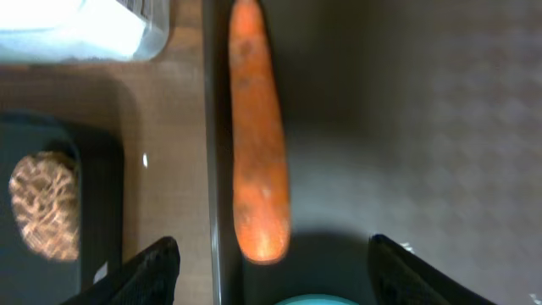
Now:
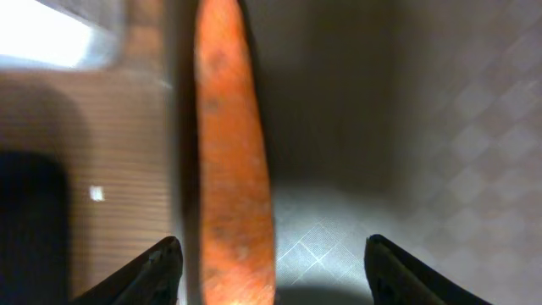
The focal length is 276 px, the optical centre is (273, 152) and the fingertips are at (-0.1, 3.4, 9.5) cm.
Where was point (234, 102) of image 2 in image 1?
[258, 81]
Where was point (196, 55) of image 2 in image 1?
[230, 47]
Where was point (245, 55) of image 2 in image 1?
[265, 45]
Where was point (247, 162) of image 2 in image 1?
[269, 125]
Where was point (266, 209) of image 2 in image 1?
[283, 161]
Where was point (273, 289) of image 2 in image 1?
[289, 223]
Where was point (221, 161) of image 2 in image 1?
[249, 125]
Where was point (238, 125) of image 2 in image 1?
[262, 98]
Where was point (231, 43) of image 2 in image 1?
[255, 37]
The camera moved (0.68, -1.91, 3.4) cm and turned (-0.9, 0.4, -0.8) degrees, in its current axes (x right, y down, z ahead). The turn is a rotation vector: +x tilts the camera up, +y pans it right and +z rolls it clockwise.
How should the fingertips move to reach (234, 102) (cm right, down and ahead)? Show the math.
Match in image 1: (258, 81)
Lens distortion: small
Without the rotation = (258, 81) rotated by (0.9, -0.4, 0.8) degrees = (257, 76)
Shift in y = 76 - 102 = -26 px
Pixels from centre = 76 - 152 = -76 px
Depth = (focal length * move down - pixels from centre * move ahead) / shift = (276 * (-1.91) - (-76) * 3.4) / (-26) = (-527.16 - (-258.4)) / (-26) = -268.76 / (-26) = 10.3 cm
Right of the camera = (x - centre x) * depth / focal length = (234 - 273) * 10.3 / 276 = -1.5 cm
Down from the camera = (y - centre y) * depth / focal length = (102 - 152) * 10.3 / 276 = -1.9 cm
Offset = (right, down, depth) - fingertips = (-1.5, -1.9, 10.3) - (-0.1, 3.4, 9.5) = (-1.4, -5.3, 0.8) cm
Between the fingers? no
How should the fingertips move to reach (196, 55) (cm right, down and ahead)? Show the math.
Match in image 1: (230, 47)
Lens distortion: small
Without the rotation = (230, 47) rotated by (0.9, -0.4, 0.8) degrees = (229, 41)
Shift in x = 229 - 196 = 33 px
Pixels from centre = 229 - 273 = -44 px
Depth = (focal length * move right - pixels from centre * move ahead) / shift = (276 * 0.68 - (-44) * 3.4) / 33 = (187.68 - (-149.6)) / 33 = 337.28 / 33 = 10.2 cm
Right of the camera = (x - centre x) * depth / focal length = (196 - 273) * 10.2 / 276 = -2.8 cm
Down from the camera = (y - centre y) * depth / focal length = (55 - 152) * 10.2 / 276 = -3.6 cm
Offset = (right, down, depth) - fingertips = (-2.8, -3.6, 10.2) - (-0.1, 3.4, 9.5) = (-2.7, -7.0, 0.7) cm
Between the fingers? no
